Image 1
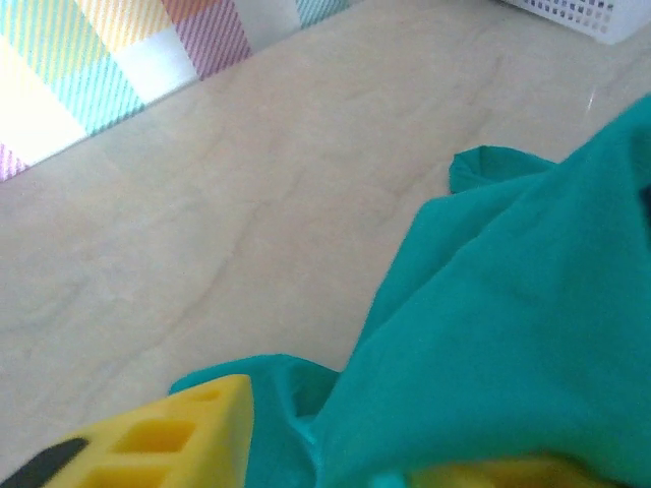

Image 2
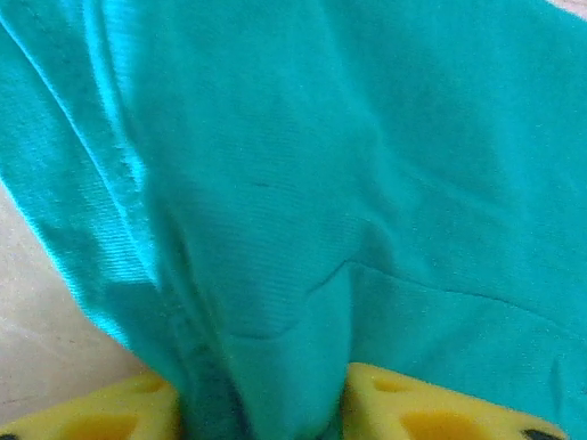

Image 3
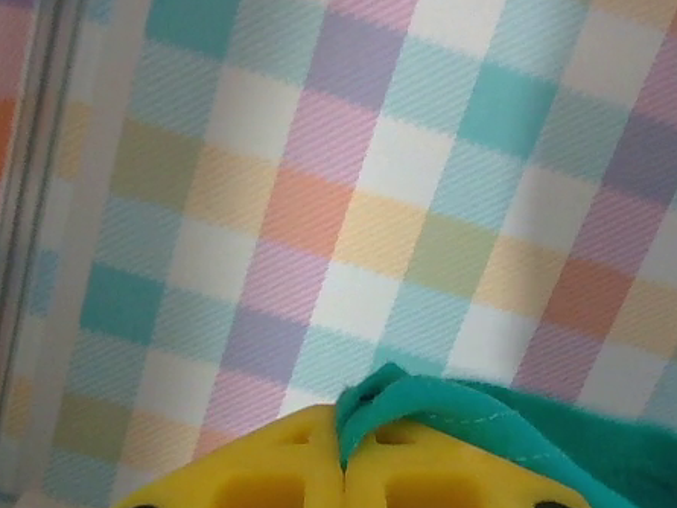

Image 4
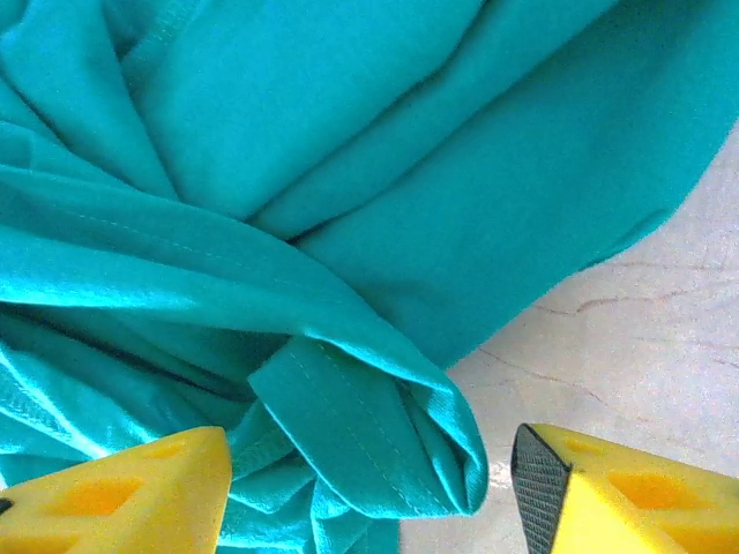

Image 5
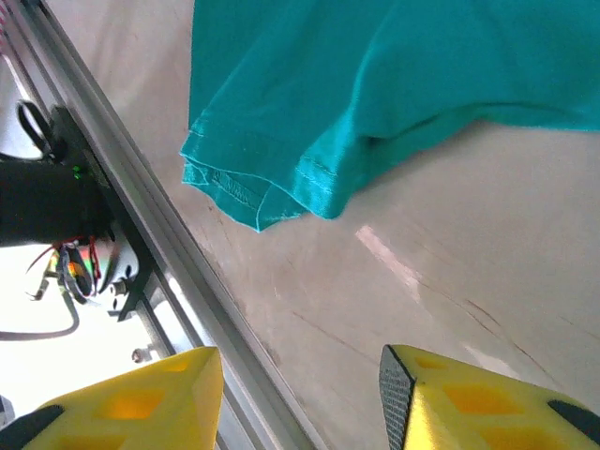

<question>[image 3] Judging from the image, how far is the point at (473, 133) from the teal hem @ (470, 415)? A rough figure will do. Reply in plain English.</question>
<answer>Roughly 596 mm in a straight line.</answer>
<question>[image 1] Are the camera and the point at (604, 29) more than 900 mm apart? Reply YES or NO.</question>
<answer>NO</answer>
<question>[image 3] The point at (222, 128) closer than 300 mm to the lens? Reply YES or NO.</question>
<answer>NO</answer>
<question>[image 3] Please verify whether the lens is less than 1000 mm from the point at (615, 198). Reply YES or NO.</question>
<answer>YES</answer>
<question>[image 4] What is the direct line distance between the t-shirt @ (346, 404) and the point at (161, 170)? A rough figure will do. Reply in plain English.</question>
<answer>My estimate is 78 mm.</answer>
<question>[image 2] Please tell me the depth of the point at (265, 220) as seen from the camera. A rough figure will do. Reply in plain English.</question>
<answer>81 mm.</answer>
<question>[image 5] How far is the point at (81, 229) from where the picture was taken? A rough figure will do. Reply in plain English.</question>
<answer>Close to 270 mm.</answer>
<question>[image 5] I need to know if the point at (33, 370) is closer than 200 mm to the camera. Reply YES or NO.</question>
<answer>NO</answer>
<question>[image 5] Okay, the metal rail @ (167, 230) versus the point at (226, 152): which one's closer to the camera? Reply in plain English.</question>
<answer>The point at (226, 152) is nearer the lens.</answer>
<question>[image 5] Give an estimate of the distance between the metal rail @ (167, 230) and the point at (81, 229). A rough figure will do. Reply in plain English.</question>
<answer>Straight line: 85 mm.</answer>
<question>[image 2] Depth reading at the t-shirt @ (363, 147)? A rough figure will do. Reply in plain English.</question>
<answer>About 97 mm.</answer>
